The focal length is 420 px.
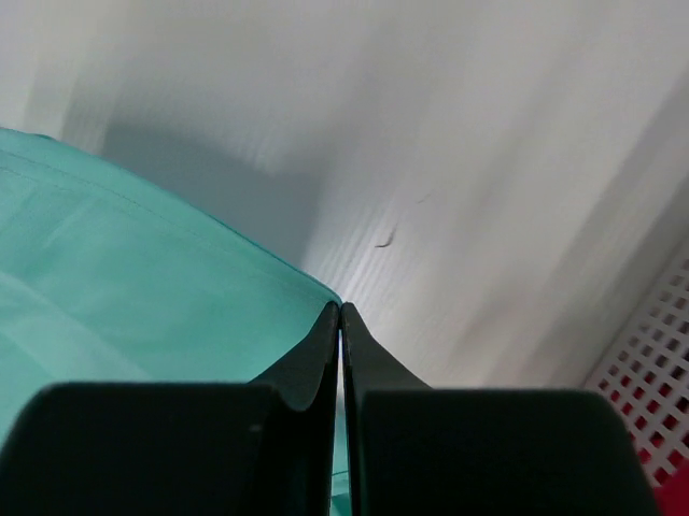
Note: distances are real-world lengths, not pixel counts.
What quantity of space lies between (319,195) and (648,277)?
0.210 metres

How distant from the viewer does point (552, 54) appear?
21.7 centimetres

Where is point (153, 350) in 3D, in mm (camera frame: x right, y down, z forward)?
(-109, 53, 238)

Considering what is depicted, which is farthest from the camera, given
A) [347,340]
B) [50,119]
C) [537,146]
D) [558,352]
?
[558,352]

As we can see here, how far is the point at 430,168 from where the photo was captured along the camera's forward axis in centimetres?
22.9

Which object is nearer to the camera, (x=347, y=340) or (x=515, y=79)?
(x=347, y=340)

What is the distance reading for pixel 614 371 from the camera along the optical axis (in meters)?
0.250

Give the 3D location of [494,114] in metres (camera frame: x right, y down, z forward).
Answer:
(0.079, -0.076, 0.223)

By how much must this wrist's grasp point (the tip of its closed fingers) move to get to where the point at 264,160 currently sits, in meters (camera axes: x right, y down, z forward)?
(-0.040, -0.068, 0.070)

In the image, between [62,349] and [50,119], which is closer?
[50,119]

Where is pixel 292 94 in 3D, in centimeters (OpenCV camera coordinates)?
(-2.7, -8.2, 21.1)

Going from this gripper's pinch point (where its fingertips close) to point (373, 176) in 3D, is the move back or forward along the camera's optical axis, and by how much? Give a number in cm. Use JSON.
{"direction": "forward", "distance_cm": 7.8}

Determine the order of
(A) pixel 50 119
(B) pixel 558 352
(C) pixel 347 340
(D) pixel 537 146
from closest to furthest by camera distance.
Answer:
(C) pixel 347 340
(A) pixel 50 119
(D) pixel 537 146
(B) pixel 558 352

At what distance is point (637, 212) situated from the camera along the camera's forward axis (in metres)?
0.247

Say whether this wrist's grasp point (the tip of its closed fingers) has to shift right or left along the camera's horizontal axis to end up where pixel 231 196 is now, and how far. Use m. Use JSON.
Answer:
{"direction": "left", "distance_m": 0.058}

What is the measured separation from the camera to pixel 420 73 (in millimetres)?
214

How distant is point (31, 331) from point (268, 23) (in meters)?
0.209

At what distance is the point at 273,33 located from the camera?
202 mm

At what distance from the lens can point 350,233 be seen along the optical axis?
0.770 ft

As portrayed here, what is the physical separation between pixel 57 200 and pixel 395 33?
0.626ft

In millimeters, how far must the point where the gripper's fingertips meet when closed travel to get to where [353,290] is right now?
96

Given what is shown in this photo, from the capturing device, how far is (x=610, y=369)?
25.2 centimetres

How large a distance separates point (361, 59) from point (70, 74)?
0.460ft

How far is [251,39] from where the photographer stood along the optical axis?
0.202 meters

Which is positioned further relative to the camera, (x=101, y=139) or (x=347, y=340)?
(x=101, y=139)

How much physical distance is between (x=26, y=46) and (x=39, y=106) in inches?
1.03
